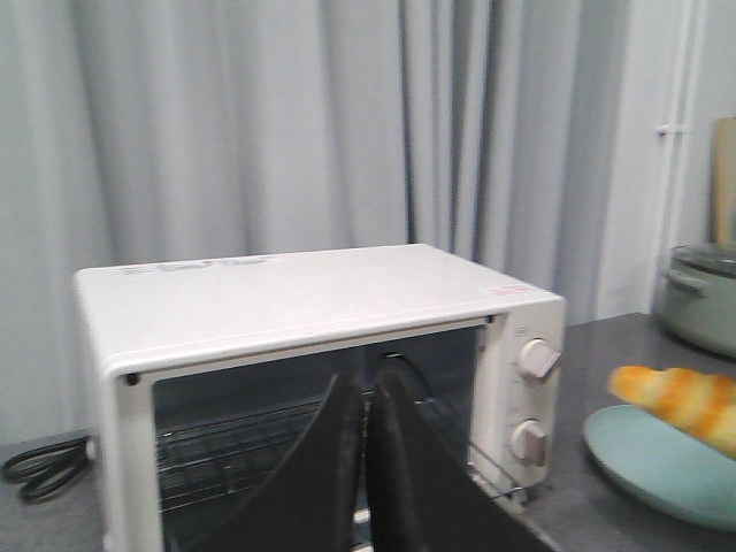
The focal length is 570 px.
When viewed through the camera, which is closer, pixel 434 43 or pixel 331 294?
pixel 331 294

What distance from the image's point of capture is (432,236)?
80.8cm

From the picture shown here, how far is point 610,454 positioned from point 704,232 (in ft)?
2.383

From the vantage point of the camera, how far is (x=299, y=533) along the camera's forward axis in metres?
0.062

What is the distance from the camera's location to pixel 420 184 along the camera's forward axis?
30.79 inches

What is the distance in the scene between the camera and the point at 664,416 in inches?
15.74

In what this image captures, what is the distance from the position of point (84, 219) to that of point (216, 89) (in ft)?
0.654

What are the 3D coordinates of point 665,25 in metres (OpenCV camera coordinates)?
(0.499, -0.382, 0.962)

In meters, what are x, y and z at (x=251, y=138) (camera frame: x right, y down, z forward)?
(-0.138, -0.135, 0.667)

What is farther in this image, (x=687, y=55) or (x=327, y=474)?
(x=687, y=55)

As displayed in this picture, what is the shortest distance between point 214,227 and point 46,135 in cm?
19.0

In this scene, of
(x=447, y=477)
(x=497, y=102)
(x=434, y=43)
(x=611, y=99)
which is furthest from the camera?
(x=611, y=99)

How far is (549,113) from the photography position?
2.890 ft

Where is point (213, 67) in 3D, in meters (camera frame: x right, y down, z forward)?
(-0.172, -0.206, 0.630)

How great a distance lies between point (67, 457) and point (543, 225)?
72.5cm

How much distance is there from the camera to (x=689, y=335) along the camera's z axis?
0.898m

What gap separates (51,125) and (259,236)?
25.0cm

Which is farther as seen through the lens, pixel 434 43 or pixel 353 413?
pixel 434 43

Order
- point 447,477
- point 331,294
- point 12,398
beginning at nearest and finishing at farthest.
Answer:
point 447,477, point 331,294, point 12,398

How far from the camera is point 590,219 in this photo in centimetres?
98.4

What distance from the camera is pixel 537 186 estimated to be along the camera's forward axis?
2.975ft

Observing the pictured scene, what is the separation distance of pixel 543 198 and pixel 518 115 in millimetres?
139

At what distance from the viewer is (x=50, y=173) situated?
0.541 meters
